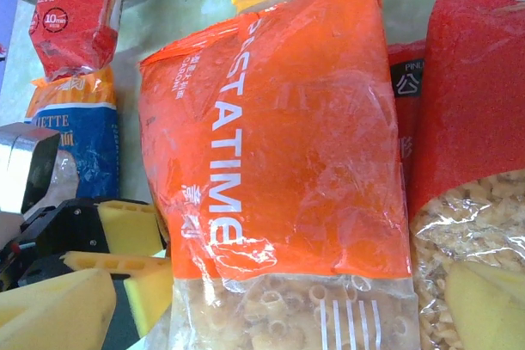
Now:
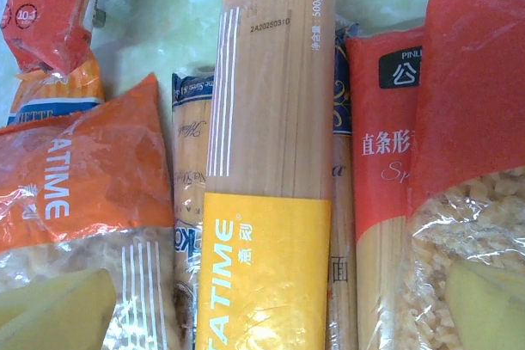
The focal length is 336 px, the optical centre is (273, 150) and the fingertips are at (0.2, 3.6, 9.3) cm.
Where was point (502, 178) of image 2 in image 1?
[499, 181]
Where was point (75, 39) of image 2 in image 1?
[103, 37]
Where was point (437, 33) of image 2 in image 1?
[438, 47]
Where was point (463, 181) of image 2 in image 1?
[463, 184]
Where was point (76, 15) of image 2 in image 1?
[104, 15]
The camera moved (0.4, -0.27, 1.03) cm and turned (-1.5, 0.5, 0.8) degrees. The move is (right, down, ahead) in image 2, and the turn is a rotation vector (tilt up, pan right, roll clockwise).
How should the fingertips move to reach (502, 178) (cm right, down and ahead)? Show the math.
Same point in image 1: (499, 181)
Lens distortion: small
Corrected for the turn = (499, 181) rotated by (1.5, -0.5, -0.8) degrees = (495, 169)
Disparity in y = 169 - 178 = -9 px, too small to triangulate
Depth by eye ≈ 12.1 cm
Right of the camera ≈ 8.4 cm
Down from the camera ≈ 1.0 cm
Offset = (right, down, depth) - fingertips = (8.4, 1.0, 12.1) - (0.2, 3.6, 9.3) = (8.2, -2.6, 2.8) cm
Between the fingers? no
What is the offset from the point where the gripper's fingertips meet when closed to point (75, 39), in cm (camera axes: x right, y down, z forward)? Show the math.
Same point in image 1: (103, 37)
Lens distortion: too large to triangulate
Depth by eye ≈ 25.7 cm
Right of the camera ≈ -15.4 cm
Down from the camera ≈ -8.6 cm
Offset = (right, down, depth) - fingertips = (-15.4, -8.6, 25.7) - (0.2, 3.6, 9.3) = (-15.6, -12.2, 16.4) cm
Between the fingers? no
